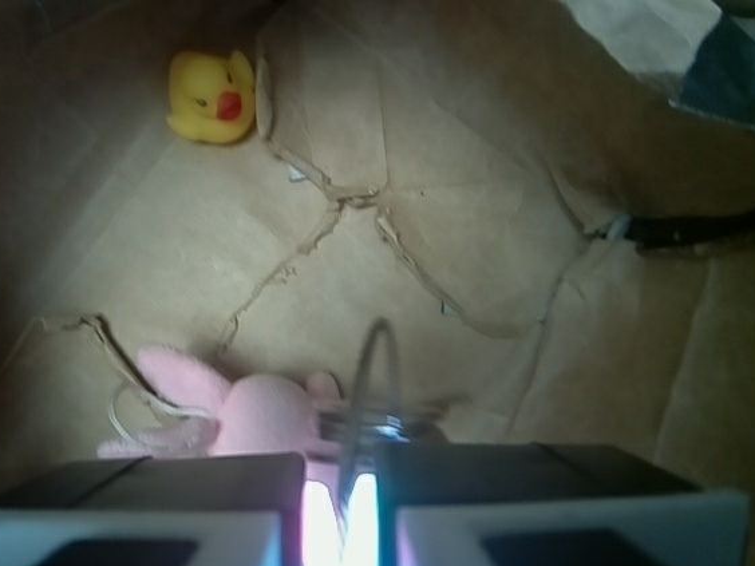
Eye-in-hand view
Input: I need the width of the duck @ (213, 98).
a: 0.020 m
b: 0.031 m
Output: b
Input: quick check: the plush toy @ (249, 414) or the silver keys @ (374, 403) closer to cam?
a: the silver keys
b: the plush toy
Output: b
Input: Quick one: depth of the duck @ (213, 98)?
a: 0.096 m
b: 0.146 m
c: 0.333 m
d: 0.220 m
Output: b
